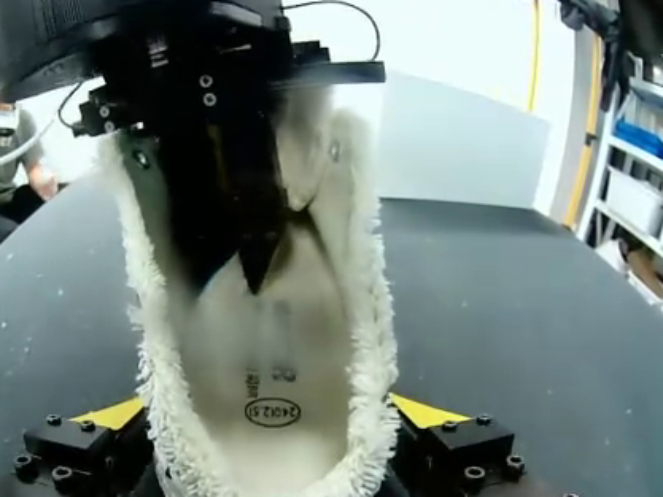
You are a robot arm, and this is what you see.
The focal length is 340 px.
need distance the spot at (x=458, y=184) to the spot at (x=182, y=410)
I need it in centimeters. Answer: 39.8 centimeters
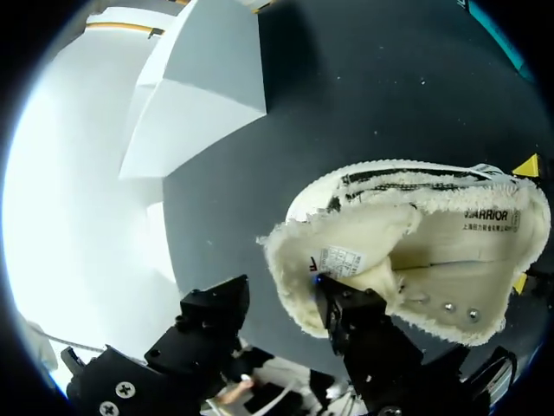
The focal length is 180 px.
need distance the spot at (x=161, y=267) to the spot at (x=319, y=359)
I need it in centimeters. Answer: 128.0 centimeters
